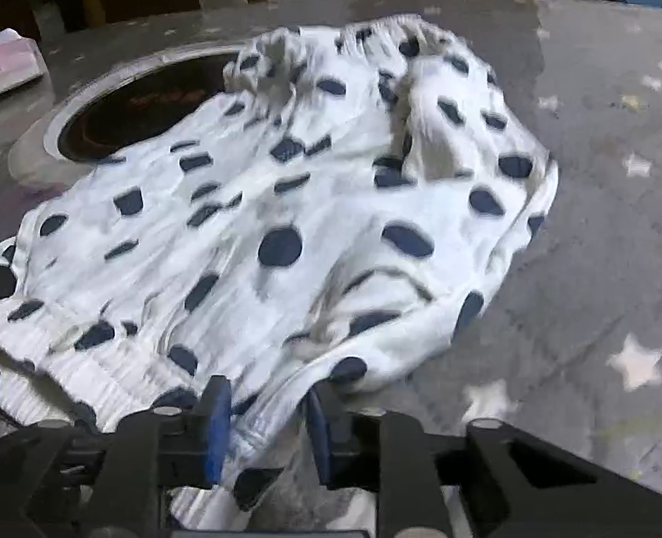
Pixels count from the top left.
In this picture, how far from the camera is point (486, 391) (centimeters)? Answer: 18.8
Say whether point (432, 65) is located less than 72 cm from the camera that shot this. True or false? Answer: true
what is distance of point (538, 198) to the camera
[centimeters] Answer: 25.6
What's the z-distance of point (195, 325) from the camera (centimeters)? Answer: 20.9
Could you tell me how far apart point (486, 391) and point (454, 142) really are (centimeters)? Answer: 13.4
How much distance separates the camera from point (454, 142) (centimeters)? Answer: 26.2
